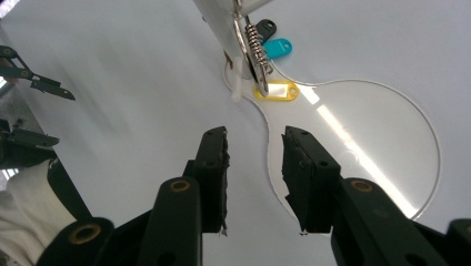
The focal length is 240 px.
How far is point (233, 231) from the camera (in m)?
0.287
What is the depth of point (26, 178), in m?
0.436
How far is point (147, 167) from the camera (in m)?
0.311
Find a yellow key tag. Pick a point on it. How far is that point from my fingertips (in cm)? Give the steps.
Where the fingertips would meet: pixel (254, 146), depth ≈ 11.2 cm
Yellow key tag: pixel (283, 90), depth ≈ 27.4 cm
Forward = object depth - fingertip depth = 27.4 - 11.2 = 16.2 cm
Right of the fingertips ≈ 4.6 cm
Down from the fingertips ≈ -5.5 cm
Straight-line distance = √(forward² + right² + down²) = √(16.2² + 4.6² + (-5.5)²) = 17.7 cm
